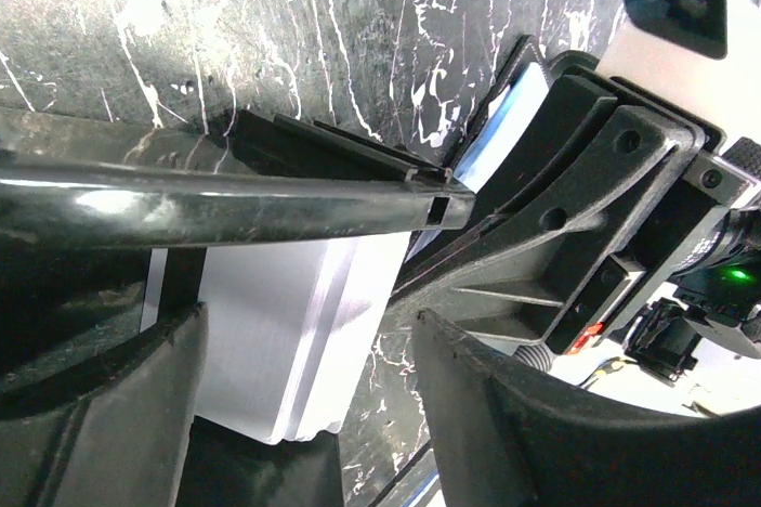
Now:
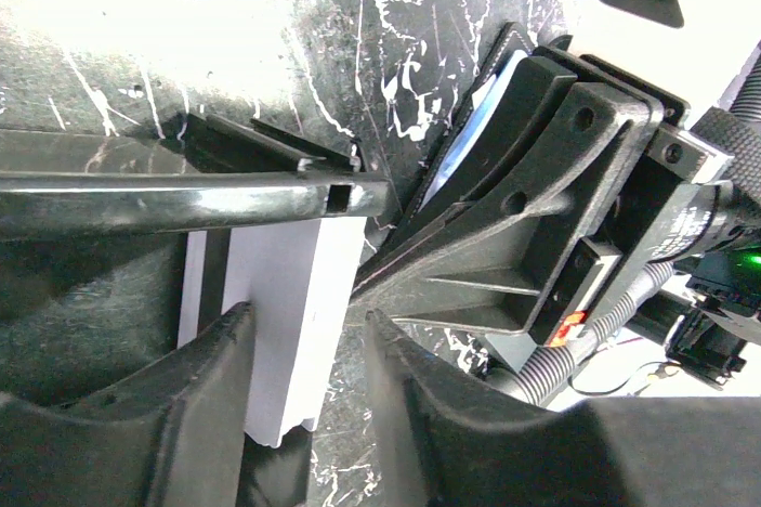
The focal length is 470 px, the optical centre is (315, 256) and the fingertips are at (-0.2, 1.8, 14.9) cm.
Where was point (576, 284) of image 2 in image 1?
[601, 297]
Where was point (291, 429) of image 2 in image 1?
[318, 432]
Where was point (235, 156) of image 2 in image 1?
[307, 160]
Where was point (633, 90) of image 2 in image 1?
[674, 116]
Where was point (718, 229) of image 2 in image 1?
[723, 247]
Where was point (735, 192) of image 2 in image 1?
[747, 215]
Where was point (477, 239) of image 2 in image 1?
[514, 253]
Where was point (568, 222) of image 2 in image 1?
[600, 238]
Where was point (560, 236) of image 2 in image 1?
[589, 251]
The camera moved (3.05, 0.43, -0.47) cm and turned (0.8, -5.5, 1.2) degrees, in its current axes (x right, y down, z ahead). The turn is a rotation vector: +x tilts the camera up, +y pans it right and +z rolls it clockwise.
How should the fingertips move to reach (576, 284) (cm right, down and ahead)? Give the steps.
Same point in image 1: (601, 297)
Lens distortion: small
Without the rotation = (601, 297) rotated by (-0.8, 5.5, -1.2) degrees = (668, 300)
Parallax in x = 668 - 576 = 92 px
Pixels from centre = 668 - 315 = 353 px
Depth = (focal length * move right - pixels from centre * move ahead) / parallax = (470 * 3.05 - 353 * (-0.47)) / 92 = (1433.5 - (-165.91)) / 92 = 1599.41 / 92 = 17.4 cm
Right of the camera = (x - centre x) * depth / focal length = (576 - 315) * 17.4 / 470 = 9.7 cm
Down from the camera = (y - centre y) * depth / focal length = (284 - 256) * 17.4 / 470 = 1.0 cm
Offset = (right, down, depth) - fingertips = (9.7, 1.0, 17.4) - (-0.2, 1.8, 14.9) = (9.9, -0.8, 2.5) cm
Is that point where the fingertips would close? no
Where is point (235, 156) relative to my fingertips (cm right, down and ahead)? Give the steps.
Same point in image 1: (307, 160)
Lens distortion: small
Without the rotation = (307, 160) rotated by (-0.8, 5.5, -1.2) degrees = (350, 166)
Parallax in x = 350 - 235 = 115 px
Pixels from centre = 350 - 315 = 35 px
Depth = (focal length * move right - pixels from centre * move ahead) / parallax = (470 * 3.05 - 35 * (-0.47)) / 115 = (1433.5 - (-16.45)) / 115 = 1449.95 / 115 = 12.6 cm
Right of the camera = (x - centre x) * depth / focal length = (235 - 315) * 12.6 / 470 = -2.1 cm
Down from the camera = (y - centre y) * depth / focal length = (156 - 256) * 12.6 / 470 = -2.7 cm
Offset = (right, down, depth) - fingertips = (-2.1, -2.7, 12.6) - (-0.2, 1.8, 14.9) = (-1.9, -4.5, -2.3) cm
Is that point where the fingertips would close? no
